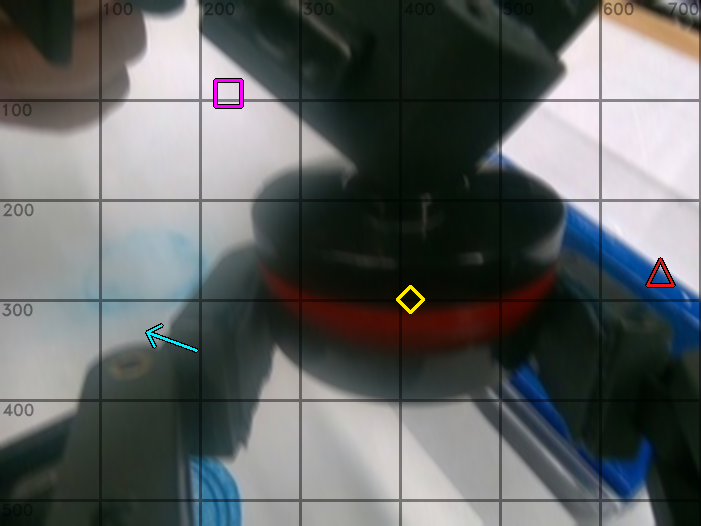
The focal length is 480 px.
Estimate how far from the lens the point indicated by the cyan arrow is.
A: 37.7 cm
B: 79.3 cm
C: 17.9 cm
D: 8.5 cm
C
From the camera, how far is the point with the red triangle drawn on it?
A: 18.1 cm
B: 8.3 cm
A
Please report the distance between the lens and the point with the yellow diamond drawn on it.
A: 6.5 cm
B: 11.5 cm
A
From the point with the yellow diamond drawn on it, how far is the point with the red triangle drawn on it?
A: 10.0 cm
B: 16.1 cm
B
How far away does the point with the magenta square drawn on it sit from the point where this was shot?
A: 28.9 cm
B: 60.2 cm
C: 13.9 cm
A
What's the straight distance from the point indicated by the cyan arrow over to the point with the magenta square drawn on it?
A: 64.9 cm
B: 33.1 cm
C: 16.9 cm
C
